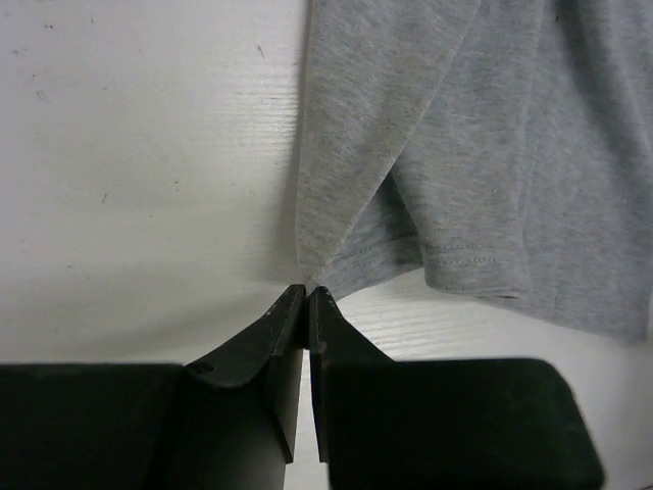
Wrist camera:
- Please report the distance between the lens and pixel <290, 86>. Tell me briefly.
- Judging by eye, pixel <290, 86> is 18.0 centimetres from the camera.
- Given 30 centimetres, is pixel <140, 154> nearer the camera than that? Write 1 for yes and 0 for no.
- 1
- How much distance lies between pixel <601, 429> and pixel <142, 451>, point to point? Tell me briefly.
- The Euclidean distance from pixel <601, 429> to pixel <142, 451> measures 31.8 centimetres.
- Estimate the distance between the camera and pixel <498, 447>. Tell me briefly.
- From the lens, pixel <498, 447> is about 2.9 centimetres away.
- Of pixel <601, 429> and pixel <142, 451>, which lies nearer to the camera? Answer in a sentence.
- Comparing pixel <601, 429> and pixel <142, 451>, the smaller distance from the camera belongs to pixel <142, 451>.
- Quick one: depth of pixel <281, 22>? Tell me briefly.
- The distance from the camera to pixel <281, 22> is 17.6 centimetres.
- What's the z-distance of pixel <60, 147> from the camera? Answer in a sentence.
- From where the picture was taken, pixel <60, 147> is about 15.8 centimetres away.
